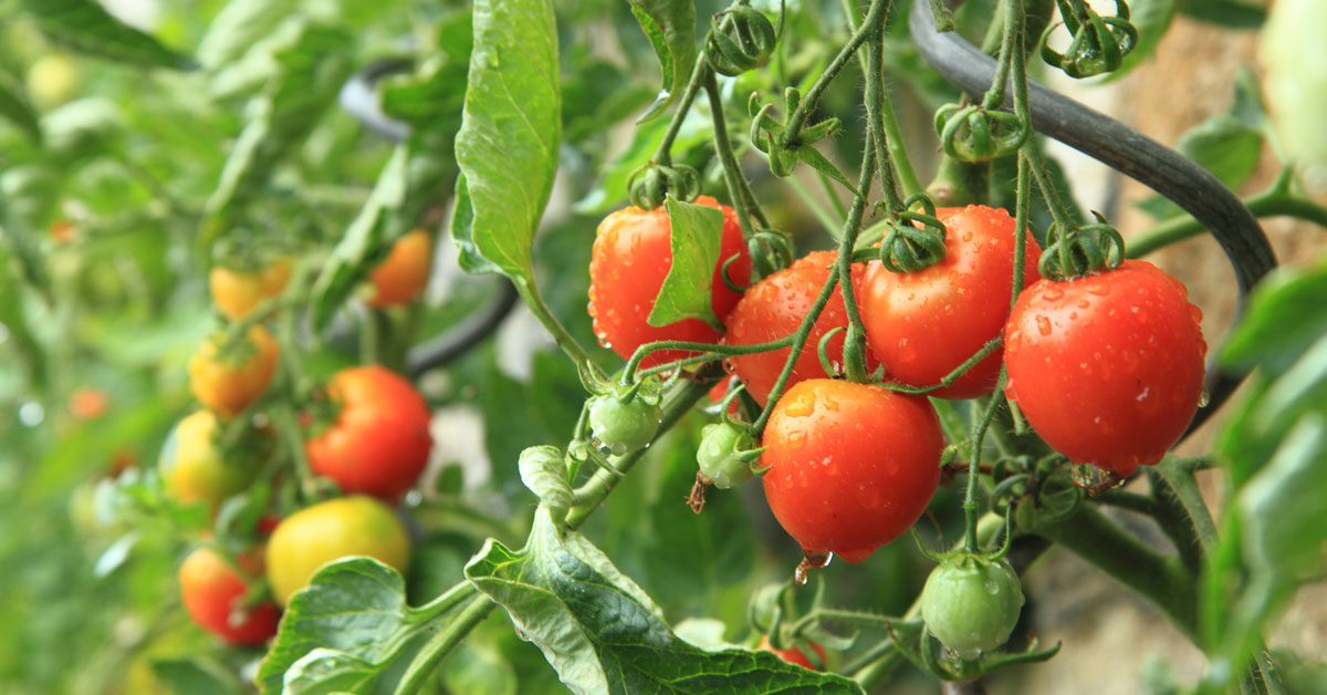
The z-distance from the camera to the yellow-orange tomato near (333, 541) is 27.3 in.
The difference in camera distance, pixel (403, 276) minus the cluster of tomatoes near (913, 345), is 15.5 in.
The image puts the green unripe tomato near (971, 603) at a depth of 16.1 in.
